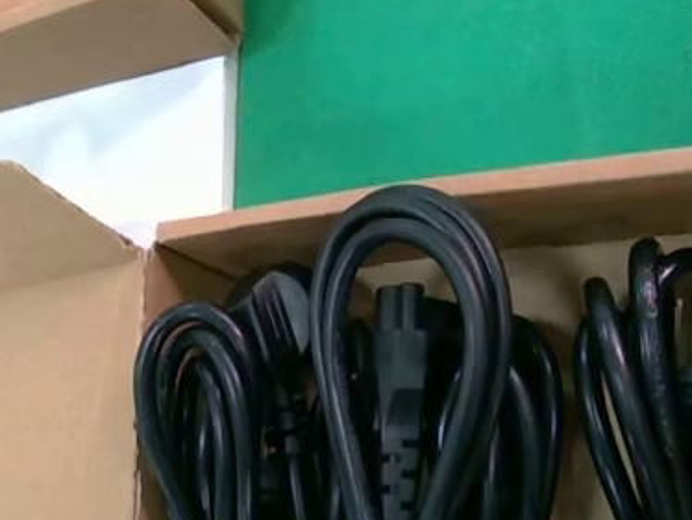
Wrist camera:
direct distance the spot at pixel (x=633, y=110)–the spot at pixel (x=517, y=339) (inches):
3
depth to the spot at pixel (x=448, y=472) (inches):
7
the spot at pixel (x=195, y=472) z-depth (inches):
8
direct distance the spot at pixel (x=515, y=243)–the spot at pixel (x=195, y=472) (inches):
5
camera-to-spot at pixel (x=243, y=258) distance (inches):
9
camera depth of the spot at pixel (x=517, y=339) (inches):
8
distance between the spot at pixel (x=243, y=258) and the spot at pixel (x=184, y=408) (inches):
2
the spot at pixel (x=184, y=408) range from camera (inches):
9
